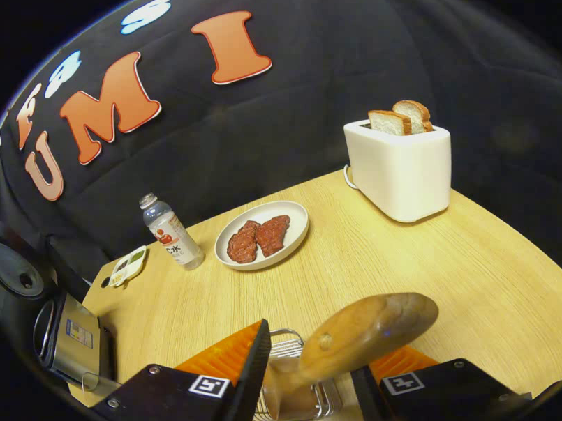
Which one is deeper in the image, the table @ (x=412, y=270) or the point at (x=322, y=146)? the point at (x=322, y=146)
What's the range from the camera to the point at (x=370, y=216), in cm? Looks like 37.6 cm.
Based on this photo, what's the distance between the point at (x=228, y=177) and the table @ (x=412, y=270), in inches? Roughly 20.5 in in a straight line.
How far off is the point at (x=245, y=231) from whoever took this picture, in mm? Estimated at 456 mm.
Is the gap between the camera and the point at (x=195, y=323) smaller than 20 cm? No
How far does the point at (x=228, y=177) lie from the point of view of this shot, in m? About 0.610 m.
